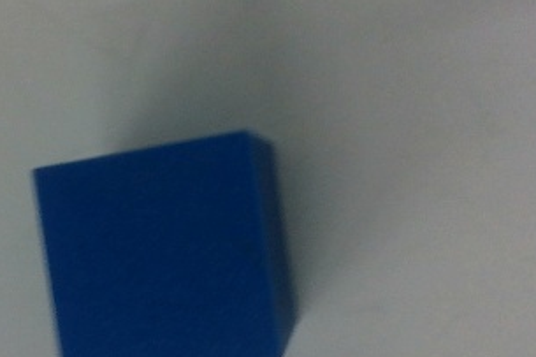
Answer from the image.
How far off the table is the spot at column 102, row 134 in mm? Its height is 0 mm.
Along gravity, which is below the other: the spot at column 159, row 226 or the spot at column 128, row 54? It's the spot at column 128, row 54.
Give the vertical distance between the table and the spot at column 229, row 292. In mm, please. Its height is 53 mm.
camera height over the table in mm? It's 227 mm up.
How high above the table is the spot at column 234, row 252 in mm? It's 53 mm up.
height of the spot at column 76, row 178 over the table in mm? It's 53 mm up.
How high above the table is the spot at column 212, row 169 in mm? It's 53 mm up.
